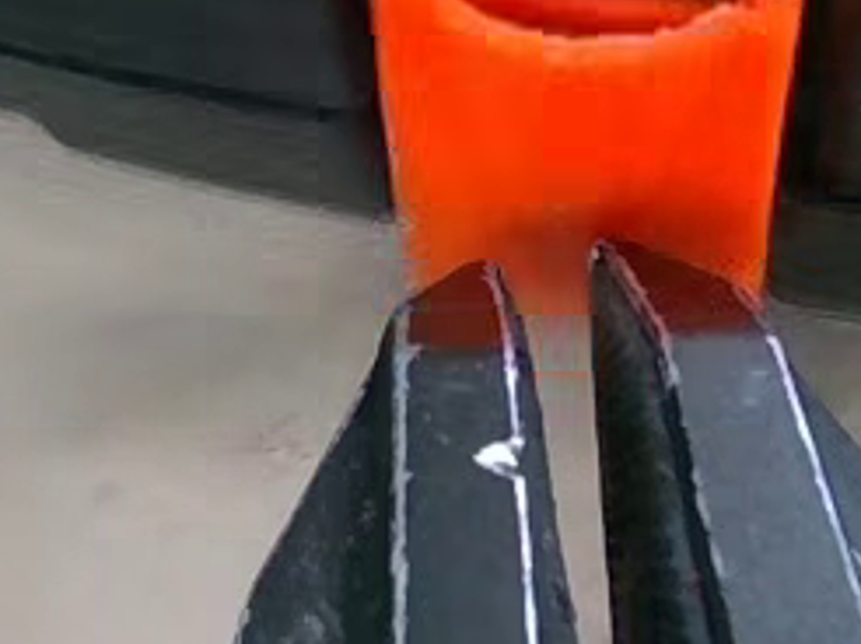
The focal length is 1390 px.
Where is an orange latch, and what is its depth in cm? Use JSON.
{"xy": [565, 110], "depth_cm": 8.8}
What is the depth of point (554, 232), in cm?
9.6
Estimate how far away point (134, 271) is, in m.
0.14
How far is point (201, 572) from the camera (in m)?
0.12
